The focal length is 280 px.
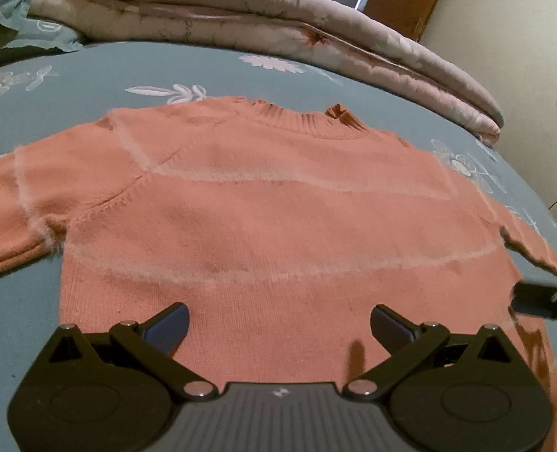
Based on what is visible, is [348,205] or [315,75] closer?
[348,205]

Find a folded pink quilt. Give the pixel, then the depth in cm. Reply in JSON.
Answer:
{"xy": [321, 37], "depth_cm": 58.3}

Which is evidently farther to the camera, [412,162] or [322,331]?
[412,162]

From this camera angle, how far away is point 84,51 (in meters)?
0.392

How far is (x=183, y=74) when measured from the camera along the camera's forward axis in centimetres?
36.5

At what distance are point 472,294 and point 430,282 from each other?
0.056 metres

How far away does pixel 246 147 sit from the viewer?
236mm

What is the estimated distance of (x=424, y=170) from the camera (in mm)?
327

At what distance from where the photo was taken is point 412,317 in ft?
0.546

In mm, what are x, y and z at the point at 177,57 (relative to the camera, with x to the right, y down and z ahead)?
(-187, -319, 429)

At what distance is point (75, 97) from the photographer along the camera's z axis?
25.6cm

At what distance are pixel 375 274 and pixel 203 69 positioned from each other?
1.354 ft

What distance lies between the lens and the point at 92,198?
14.6 centimetres

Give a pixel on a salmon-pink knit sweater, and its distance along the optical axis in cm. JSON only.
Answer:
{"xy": [268, 213], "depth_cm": 19.1}

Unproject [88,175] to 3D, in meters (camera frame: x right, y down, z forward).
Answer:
(-0.133, -0.037, 0.161)

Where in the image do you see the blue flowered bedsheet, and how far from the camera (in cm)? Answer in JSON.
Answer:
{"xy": [96, 71], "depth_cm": 32.1}

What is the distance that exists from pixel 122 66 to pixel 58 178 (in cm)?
32.0

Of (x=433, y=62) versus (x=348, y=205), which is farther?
(x=433, y=62)

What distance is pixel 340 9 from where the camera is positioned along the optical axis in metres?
0.542

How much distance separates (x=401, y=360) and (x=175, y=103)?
1.012 ft

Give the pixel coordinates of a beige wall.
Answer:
(508, 33)
